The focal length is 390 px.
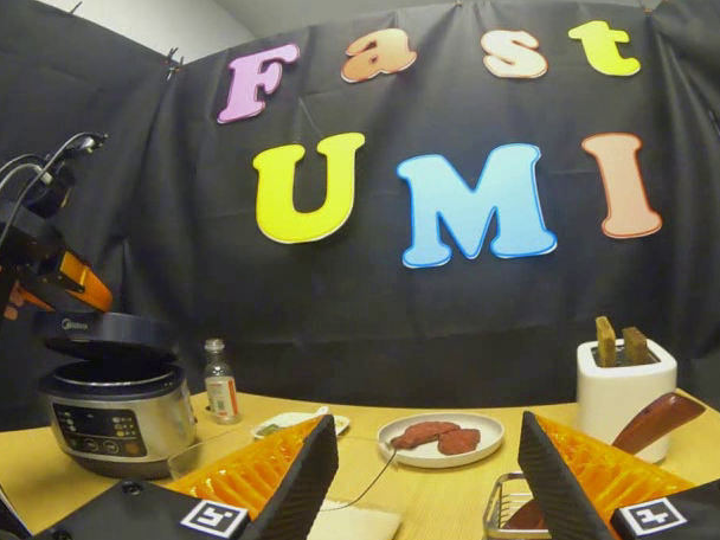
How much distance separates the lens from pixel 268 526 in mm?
71

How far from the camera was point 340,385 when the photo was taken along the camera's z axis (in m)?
0.886

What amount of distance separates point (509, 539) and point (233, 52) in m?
1.570

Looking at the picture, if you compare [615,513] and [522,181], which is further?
[522,181]

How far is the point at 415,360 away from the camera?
837mm

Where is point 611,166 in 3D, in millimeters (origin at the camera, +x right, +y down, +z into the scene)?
(601, -291, 744)

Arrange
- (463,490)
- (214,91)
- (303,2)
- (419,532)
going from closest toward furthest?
1. (419,532)
2. (463,490)
3. (214,91)
4. (303,2)

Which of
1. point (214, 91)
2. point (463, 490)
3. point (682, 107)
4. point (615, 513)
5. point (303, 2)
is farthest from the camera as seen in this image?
point (303, 2)

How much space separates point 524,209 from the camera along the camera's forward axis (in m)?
0.802

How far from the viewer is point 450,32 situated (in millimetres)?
932

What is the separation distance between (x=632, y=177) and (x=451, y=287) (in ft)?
1.814

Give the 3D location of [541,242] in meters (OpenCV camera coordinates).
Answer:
(0.405, -0.071, 0.780)

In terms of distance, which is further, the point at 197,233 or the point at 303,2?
the point at 303,2

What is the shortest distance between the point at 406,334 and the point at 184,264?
66.6 cm

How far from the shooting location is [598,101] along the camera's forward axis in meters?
0.772

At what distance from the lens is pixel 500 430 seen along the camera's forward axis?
517 mm

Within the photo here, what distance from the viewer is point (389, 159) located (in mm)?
917

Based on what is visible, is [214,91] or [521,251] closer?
[521,251]

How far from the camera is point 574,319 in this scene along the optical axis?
2.416 feet

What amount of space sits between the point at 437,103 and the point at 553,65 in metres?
0.374

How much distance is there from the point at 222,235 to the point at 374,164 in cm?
47.3

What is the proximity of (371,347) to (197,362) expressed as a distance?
505mm

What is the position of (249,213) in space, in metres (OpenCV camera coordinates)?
(-0.306, -0.170, 0.999)
